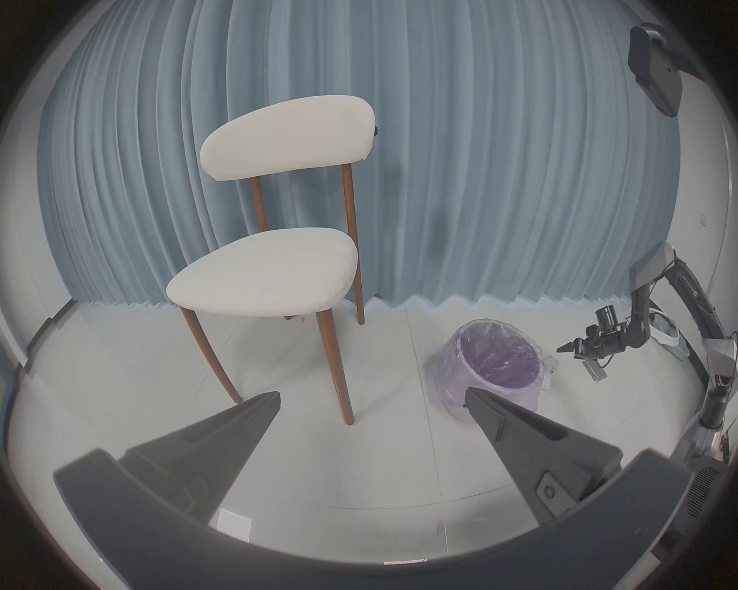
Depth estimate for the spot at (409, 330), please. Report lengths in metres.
0.81
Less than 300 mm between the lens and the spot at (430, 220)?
nope
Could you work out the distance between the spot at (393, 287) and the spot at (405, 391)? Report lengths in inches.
17
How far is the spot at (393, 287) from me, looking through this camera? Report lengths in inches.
34
